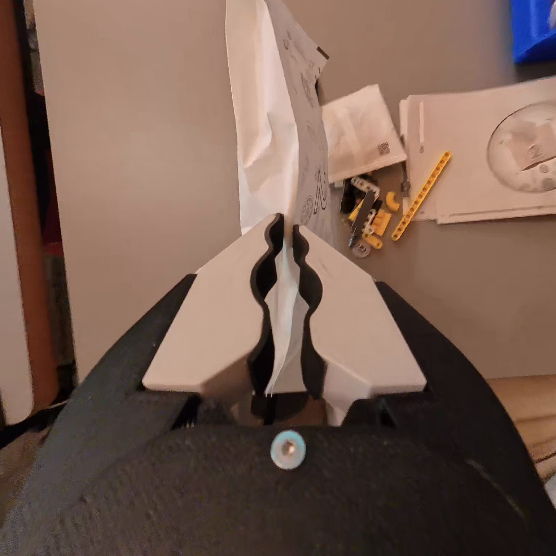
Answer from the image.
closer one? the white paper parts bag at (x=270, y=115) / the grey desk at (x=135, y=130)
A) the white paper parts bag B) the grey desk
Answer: A
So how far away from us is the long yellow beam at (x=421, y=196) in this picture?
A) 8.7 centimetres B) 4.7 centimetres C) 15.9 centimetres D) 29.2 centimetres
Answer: D
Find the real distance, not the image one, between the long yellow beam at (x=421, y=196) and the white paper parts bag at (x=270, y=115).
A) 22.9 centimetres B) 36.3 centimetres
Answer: A
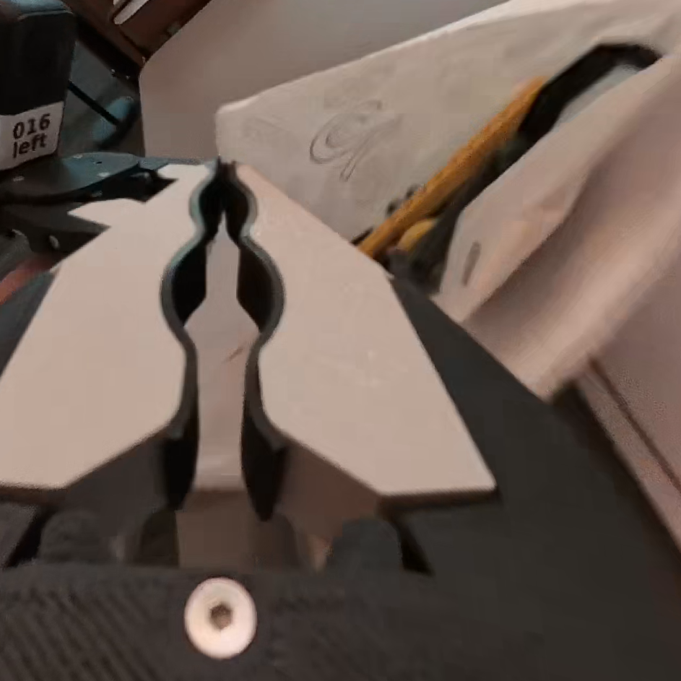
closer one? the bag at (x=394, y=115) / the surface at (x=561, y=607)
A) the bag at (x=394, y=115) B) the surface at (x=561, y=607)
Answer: B
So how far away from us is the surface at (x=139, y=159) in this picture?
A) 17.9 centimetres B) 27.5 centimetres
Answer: B
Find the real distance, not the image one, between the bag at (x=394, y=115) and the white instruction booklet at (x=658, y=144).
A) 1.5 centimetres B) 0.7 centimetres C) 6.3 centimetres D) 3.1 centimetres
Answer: C
